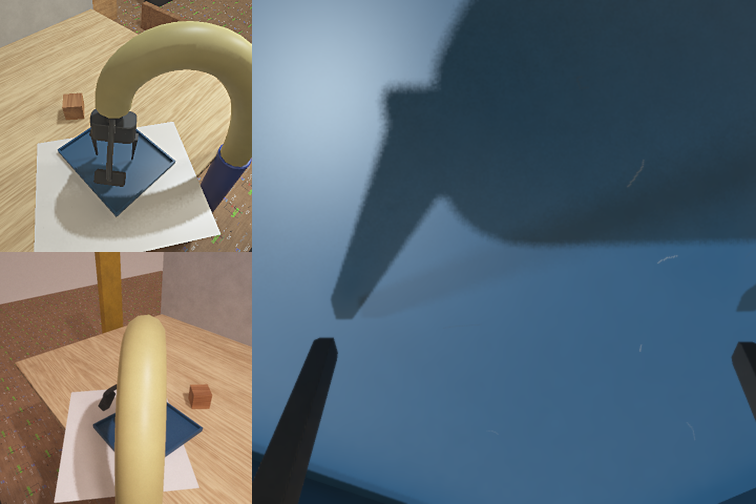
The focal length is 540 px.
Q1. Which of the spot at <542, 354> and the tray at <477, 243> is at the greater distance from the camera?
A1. the spot at <542, 354>

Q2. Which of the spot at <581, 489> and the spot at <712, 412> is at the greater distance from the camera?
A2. the spot at <581, 489>

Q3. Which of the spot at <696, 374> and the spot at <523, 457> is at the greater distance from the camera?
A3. the spot at <523, 457>

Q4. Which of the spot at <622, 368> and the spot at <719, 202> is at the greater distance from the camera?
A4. the spot at <622, 368>

